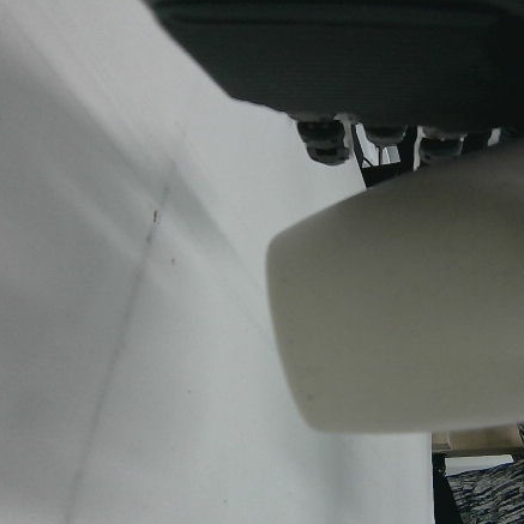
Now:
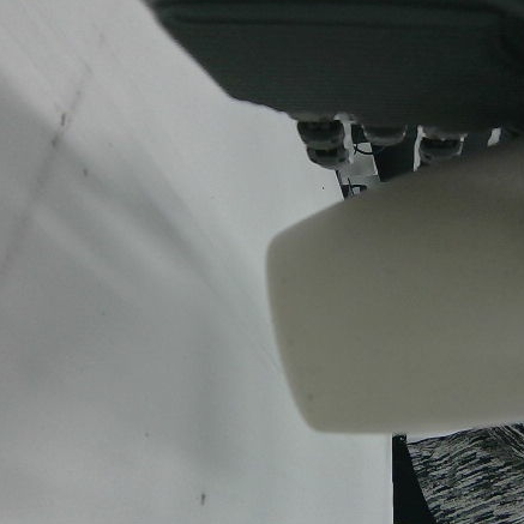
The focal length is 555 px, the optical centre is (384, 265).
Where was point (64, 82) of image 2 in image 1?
[156, 181]
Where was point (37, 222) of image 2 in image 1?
[138, 315]
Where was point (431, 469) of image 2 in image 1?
[473, 504]
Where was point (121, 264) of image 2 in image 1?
[203, 342]
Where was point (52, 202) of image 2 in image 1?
[149, 294]
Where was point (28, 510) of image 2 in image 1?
out of view
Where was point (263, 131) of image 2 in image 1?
[315, 189]
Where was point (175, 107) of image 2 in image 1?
[244, 184]
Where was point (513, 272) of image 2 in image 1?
moved
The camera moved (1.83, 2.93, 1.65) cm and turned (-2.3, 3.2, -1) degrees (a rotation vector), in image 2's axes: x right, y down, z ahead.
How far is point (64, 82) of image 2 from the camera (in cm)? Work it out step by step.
Same point in image 1: (156, 181)
Lens distortion: small
With the camera's turn undone = (156, 181) rotated by (2.3, -3.2, 1) degrees = (119, 151)
Shift in y = 151 − 82 = 69 px
Pixels from centre = 151 − 265 = -114 px
Depth = (focal length × move down − pixels from centre × move ahead) / shift = (555 × 2.93 − (-114) × 1.65) / 69 = (1626.15 − (-188.1)) / 69 = 1814.25 / 69 = 26.3 cm
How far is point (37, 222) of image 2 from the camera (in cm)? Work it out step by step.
Same point in image 1: (138, 315)
Lens distortion: small
With the camera's turn undone = (138, 315) rotated by (2.3, -3.2, 1) degrees = (100, 289)
Shift in y = 289 − 222 = 67 px
Pixels from centre = 289 − 265 = 24 px
Depth = (focal length × move down − pixels from centre × move ahead) / shift = (555 × 2.93 − 24 × 1.65) / 67 = (1626.15 − 39.6) / 67 = 1586.55 / 67 = 23.7 cm
